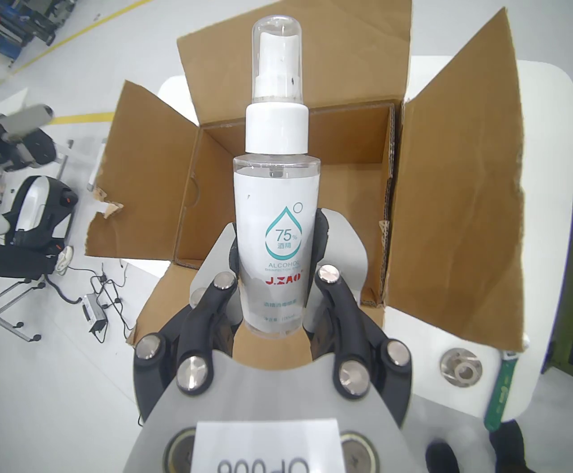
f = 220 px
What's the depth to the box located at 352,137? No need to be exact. 0.32 m
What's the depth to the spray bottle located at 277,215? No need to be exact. 0.09 m
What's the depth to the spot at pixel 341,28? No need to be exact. 0.22 m
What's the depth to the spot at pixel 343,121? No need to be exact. 0.28 m
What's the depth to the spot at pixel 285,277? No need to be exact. 0.10 m
